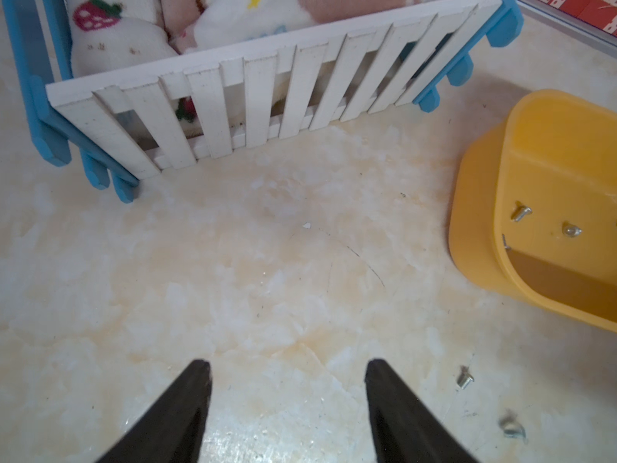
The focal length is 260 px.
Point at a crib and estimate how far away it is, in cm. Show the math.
Position in the image: (426, 36)
Endpoints: (23, 101), (439, 101)
Apparent span = 439 - 23 = 416 px
Physical span ≈ 30.5 cm
Distance from the camera = focal length · physical span / apparent span = 260 · 30.5 / 416 = 19.1 cm
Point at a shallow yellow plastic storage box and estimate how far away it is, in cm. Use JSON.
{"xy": [550, 242], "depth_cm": 26.0}
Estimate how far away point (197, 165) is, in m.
0.229
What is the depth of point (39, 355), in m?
0.193
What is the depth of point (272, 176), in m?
0.236
